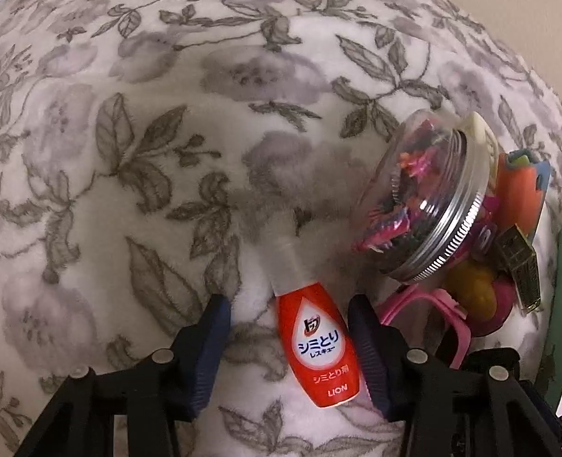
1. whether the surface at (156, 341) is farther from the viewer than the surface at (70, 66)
no
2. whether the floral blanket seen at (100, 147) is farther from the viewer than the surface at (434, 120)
yes
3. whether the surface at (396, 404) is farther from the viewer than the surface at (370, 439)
no
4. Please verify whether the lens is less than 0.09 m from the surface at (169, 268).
no
